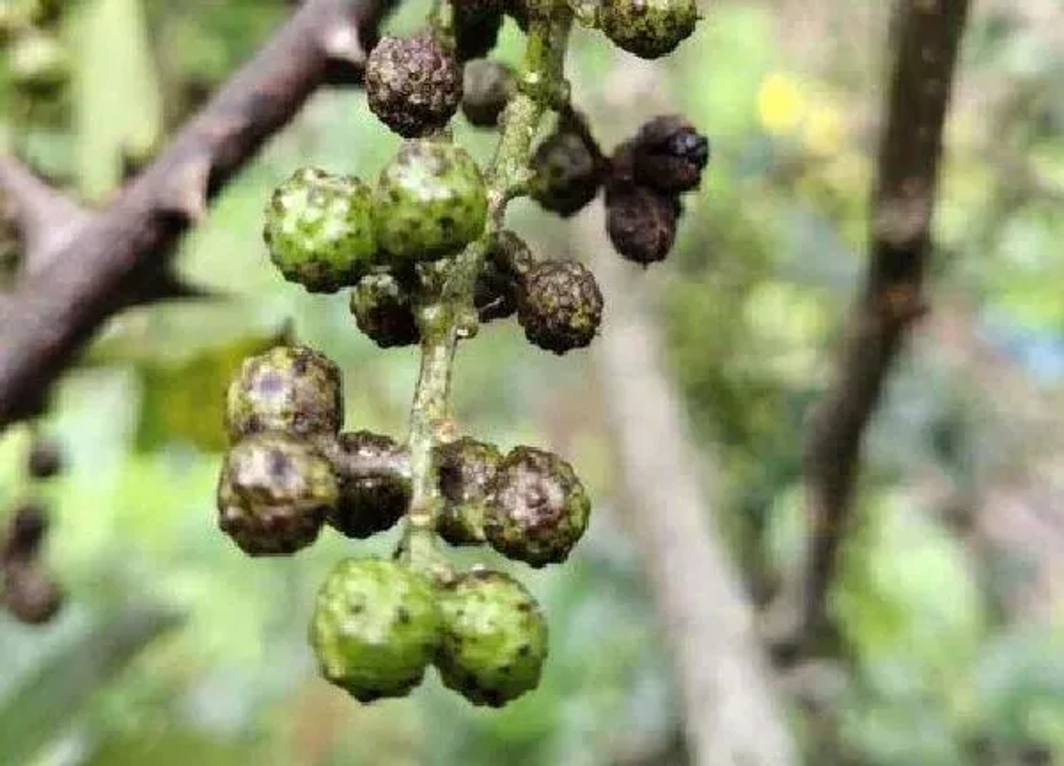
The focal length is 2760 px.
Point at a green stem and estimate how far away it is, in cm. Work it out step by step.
Position in the image: (465, 277)
Opposite edges: (401, 548), (561, 11)
Apparent span = sqrt((561 - 401)**2 + (548 - 11)**2) = 560 px
True span ~ 2.1 cm
Depth = focal length * true span / apparent span = 2760 * 2.1 / 560 = 10.3 cm
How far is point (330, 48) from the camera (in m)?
0.124
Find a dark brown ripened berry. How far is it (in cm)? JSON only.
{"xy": [273, 493], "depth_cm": 9.3}
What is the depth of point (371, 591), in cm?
9.4
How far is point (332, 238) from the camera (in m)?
0.100
